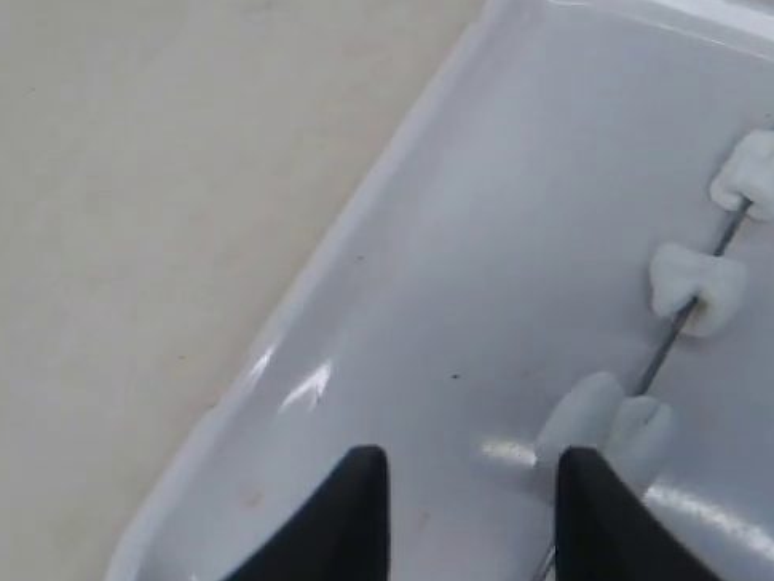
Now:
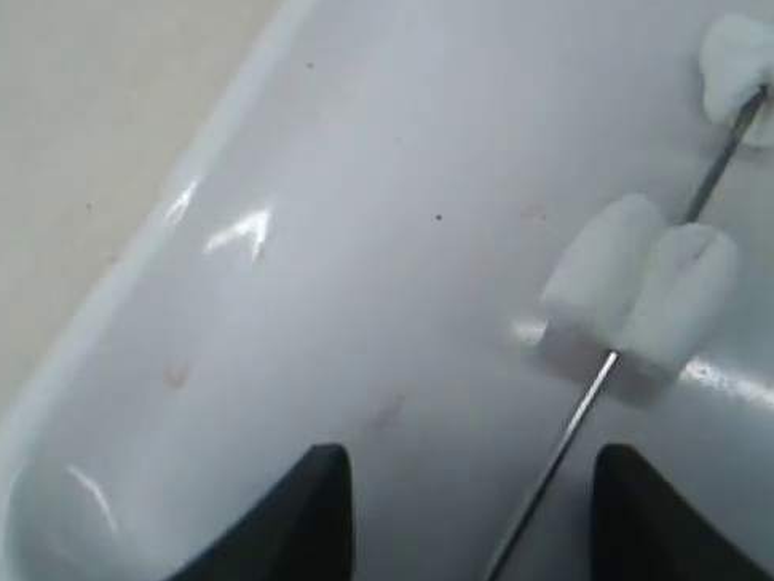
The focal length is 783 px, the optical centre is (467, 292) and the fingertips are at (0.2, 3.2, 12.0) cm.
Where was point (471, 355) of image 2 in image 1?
[482, 488]
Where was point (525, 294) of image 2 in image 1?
[522, 443]
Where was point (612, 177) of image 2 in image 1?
[585, 351]
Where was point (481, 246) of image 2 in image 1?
[489, 405]
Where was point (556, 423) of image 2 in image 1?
[545, 540]
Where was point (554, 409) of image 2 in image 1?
[542, 526]
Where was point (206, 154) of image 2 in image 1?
[283, 322]
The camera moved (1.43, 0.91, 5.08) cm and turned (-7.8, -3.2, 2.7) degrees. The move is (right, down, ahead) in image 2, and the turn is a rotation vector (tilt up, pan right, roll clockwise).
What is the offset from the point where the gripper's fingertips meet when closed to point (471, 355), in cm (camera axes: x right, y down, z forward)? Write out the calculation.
Same point in image 1: (482, 488)
Lens distortion: small
Corrected for the turn = (482, 488) rotated by (7.8, 3.2, -2.7) degrees = (532, 376)
Disparity in x = 532 - 471 = 61 px
Pixels from centre = 532 - 467 = 65 px
Depth = (focal length * move right - pixels from centre * move ahead) / disparity = (783 * 1.43 - 65 * 5.08) / 61 = (1119.69 - 330.2) / 61 = 789.49 / 61 = 12.9 cm
Right of the camera = (x - centre x) * depth / focal length = (471 - 467) * 12.9 / 783 = 0.1 cm
Down from the camera = (y - centre y) * depth / focal length = (355 - 292) * 12.9 / 783 = 1.0 cm
From the fingertips = (right, down, depth) - fingertips = (0.1, 1.0, 12.9) - (0.2, 3.2, 12.0) = (-0.1, -2.2, 0.9) cm
If I closed now, would that point be between the fingertips? no
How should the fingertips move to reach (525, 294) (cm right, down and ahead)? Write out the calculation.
Same point in image 1: (522, 443)
Lens distortion: small
Corrected for the turn = (522, 443) rotated by (7.8, 3.2, -2.7) degrees = (569, 331)
Disparity in x = 569 - 525 = 44 px
Pixels from centre = 569 - 467 = 102 px
Depth = (focal length * move right - pixels from centre * move ahead) / disparity = (783 * 1.43 - 102 * 5.08) / 44 = (1119.69 - 518.16) / 44 = 601.53 / 44 = 13.7 cm
Right of the camera = (x - centre x) * depth / focal length = (525 - 467) * 13.7 / 783 = 1.0 cm
Down from the camera = (y - centre y) * depth / focal length = (294 - 292) * 13.7 / 783 = 0.0 cm
From the fingertips = (right, down, depth) - fingertips = (1.0, 0.0, 13.7) - (0.2, 3.2, 12.0) = (0.8, -3.2, 1.7) cm
If I closed now, would that point be between the fingertips? no
